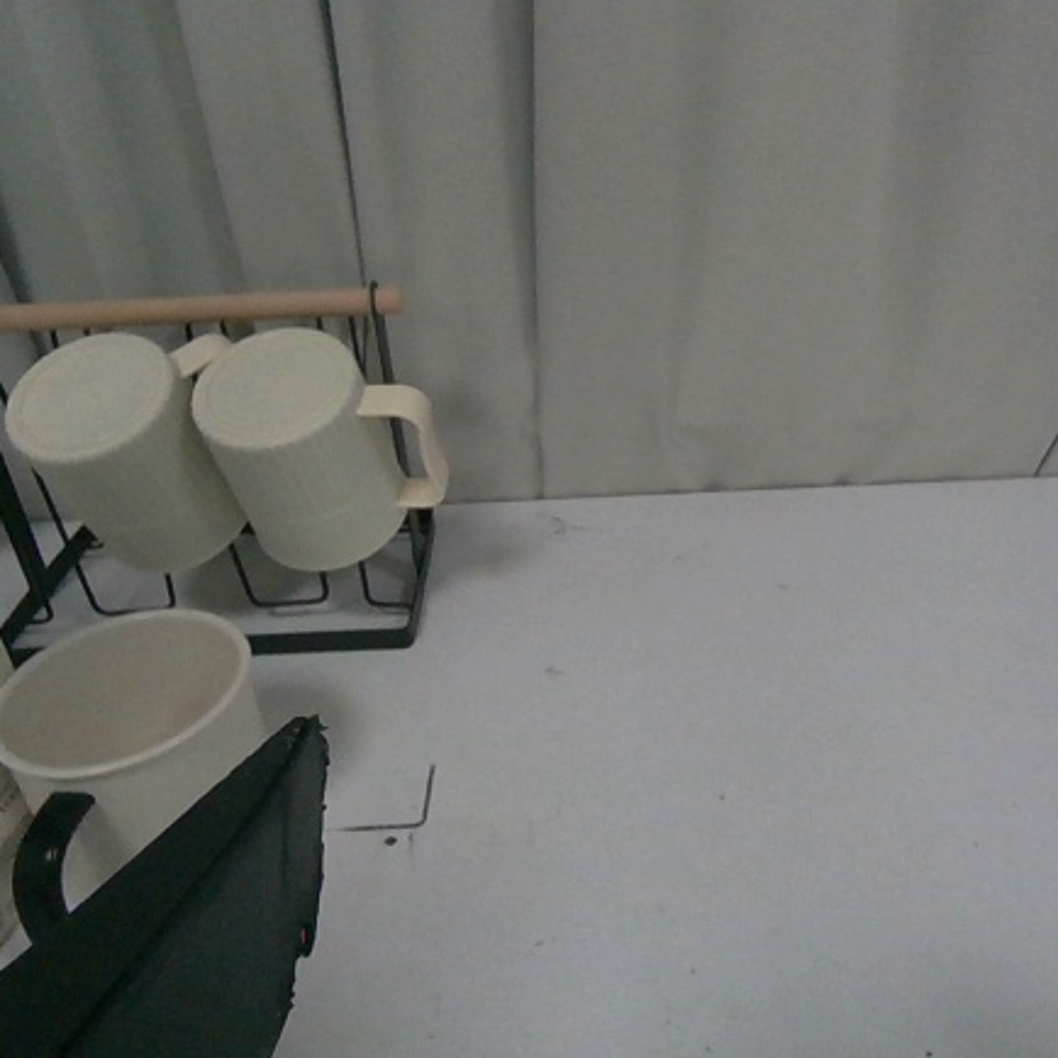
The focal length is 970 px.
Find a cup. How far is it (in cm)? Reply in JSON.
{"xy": [286, 408], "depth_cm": 43.0}
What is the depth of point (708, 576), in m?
0.583
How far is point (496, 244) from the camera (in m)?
0.536
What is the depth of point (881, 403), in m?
0.622
